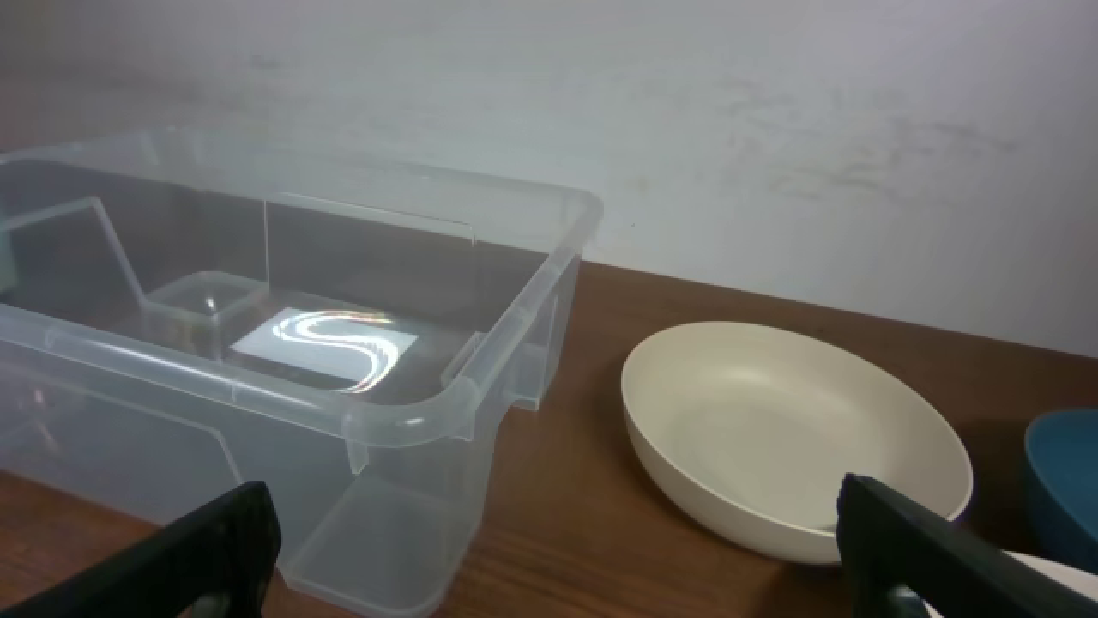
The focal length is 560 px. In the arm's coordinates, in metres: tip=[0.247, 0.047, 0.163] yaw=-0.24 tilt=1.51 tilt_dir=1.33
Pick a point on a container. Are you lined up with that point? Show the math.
Container: pixel (283, 309)
Going straight down, the gripper lands: below the picture
Error right in the picture ≈ -0.213 m
Error up in the picture ≈ 0.353 m
Picture right, in the arm's axes = (cos(yaw), sin(yaw)) = (cos(-0.24), sin(-0.24)) = (0.971, -0.238)
Picture up, in the arm's axes = (-sin(yaw), cos(yaw)) = (0.238, 0.971)
Move = error right × picture right + error up × picture up = -0.213 × (0.971, -0.238) + 0.353 × (0.238, 0.971) = (-0.123, 0.393) m
Target = tip + move = (0.247, 0.047) + (-0.123, 0.393) = (0.124, 0.440) m
Length of the move = √((-0.123)² + 0.393²) = 0.412 m
Lined up (within 0.02 m)? 0.412 ≥ 0.02, so no
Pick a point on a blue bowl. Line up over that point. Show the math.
Blue bowl: pixel (1061, 435)
Going straight down, the gripper lands: below the picture
Error right in the picture ≈ 0.343 m
Error up in the picture ≈ 0.211 m
Picture right, in the arm's axes = (cos(yaw), sin(yaw)) = (cos(-0.24), sin(-0.24)) = (0.971, -0.238)
Picture up, in the arm's axes = (-sin(yaw), cos(yaw)) = (0.238, 0.971)
Move = error right × picture right + error up × picture up = 0.343 × (0.971, -0.238) + 0.211 × (0.238, 0.971) = (0.383, 0.123) m
Target = tip + move = (0.247, 0.047) + (0.383, 0.123) = (0.630, 0.170) m
Length of the move = √(0.383² + 0.123²) = 0.402 m
Lined up already (within 0.02 m)? 0.402 ≥ 0.02, so no
